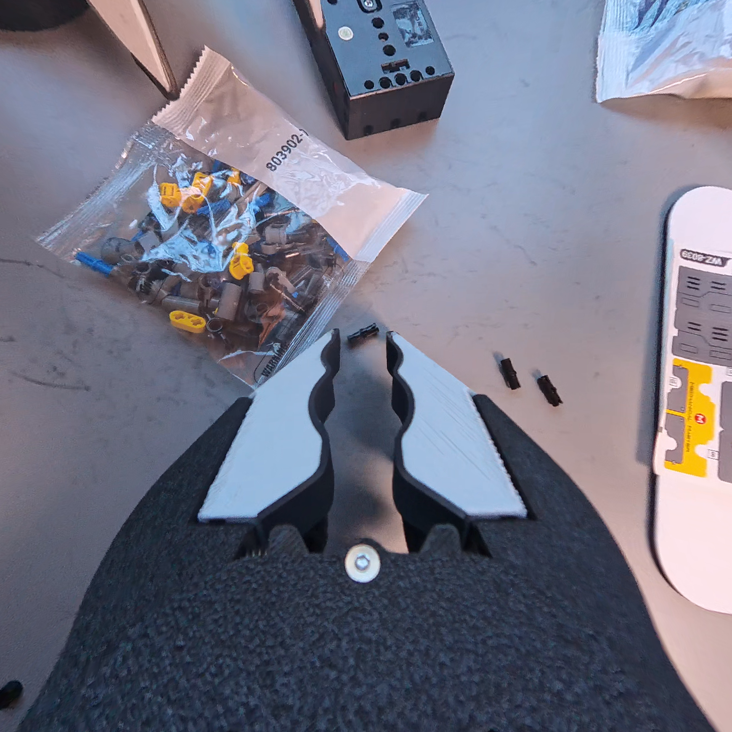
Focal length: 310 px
Estimate how far from the lens the point at (719, 108) is.
A. 36 mm
B. 192 mm
C. 63 mm
D. 110 mm
Answer: B
Report the depth value at the point at (296, 445).
A. 78 mm
B. 44 mm
Answer: A
Give me the range from the camera to the point at (377, 171).
A. 97 mm
B. 168 mm
Answer: B
The point at (441, 278) is how far from the camera?
A. 321 mm
B. 163 mm
Answer: B
Compare the depth of the point at (46, 182) and the point at (505, 123). Which is farther?
A. the point at (505, 123)
B. the point at (46, 182)
Answer: A
I'd like the distance from the camera to the point at (259, 44).
A. 267 mm
B. 171 mm
Answer: B
